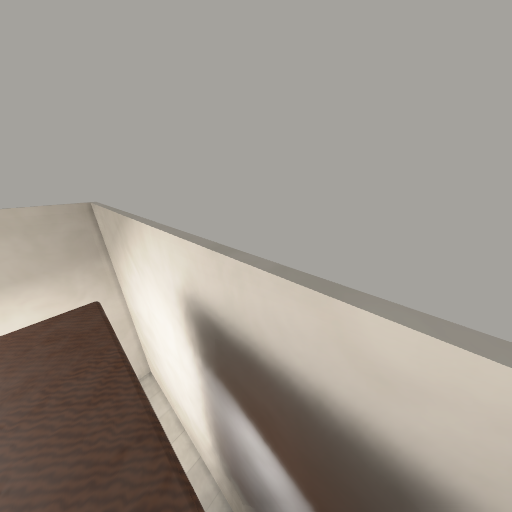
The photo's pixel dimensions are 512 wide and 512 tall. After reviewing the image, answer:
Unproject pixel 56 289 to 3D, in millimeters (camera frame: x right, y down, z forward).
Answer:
(-1879, 316, 1700)

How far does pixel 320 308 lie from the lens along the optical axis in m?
0.32

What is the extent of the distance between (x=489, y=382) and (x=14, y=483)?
0.62 metres

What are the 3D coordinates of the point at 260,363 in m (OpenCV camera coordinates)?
(0.013, 0.305, 0.512)

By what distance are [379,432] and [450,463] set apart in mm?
86

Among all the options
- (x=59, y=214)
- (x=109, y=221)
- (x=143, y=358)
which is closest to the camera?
(x=109, y=221)

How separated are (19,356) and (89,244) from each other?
178.2cm

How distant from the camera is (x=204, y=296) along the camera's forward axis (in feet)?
2.07

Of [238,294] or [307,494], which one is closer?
[238,294]

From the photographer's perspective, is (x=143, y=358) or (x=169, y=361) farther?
(x=143, y=358)

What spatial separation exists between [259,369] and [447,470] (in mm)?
377

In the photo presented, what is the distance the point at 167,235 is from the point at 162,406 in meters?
2.62

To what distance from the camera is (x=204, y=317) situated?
68.6 cm

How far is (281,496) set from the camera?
2.309 ft

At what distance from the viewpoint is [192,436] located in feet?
5.95

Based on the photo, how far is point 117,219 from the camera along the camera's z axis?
1.17m

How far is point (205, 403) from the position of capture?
3.498ft

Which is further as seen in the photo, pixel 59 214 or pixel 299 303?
pixel 59 214

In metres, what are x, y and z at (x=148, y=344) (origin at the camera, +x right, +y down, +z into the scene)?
(-1.171, 0.964, 1.965)

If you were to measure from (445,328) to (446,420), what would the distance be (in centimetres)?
12.4

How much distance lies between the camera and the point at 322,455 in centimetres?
44.5

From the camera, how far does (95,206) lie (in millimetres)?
1597

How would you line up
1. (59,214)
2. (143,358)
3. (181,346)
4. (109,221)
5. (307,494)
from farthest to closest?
(143,358) → (59,214) → (109,221) → (181,346) → (307,494)
